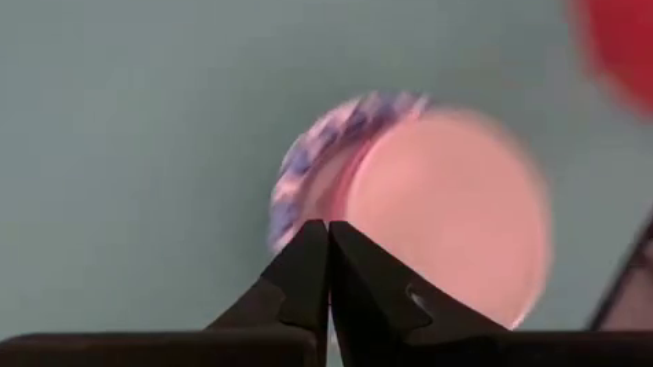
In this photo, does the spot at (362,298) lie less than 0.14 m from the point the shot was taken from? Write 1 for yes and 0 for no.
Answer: 1
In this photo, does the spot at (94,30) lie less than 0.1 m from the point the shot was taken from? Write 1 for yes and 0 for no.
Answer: 0
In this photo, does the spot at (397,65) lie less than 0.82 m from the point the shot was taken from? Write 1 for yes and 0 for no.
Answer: 1
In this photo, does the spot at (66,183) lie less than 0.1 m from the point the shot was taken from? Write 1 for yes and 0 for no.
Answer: 0
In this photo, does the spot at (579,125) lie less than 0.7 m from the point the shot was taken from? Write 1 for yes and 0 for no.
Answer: 1
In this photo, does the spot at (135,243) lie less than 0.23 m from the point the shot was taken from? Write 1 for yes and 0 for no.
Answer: 0
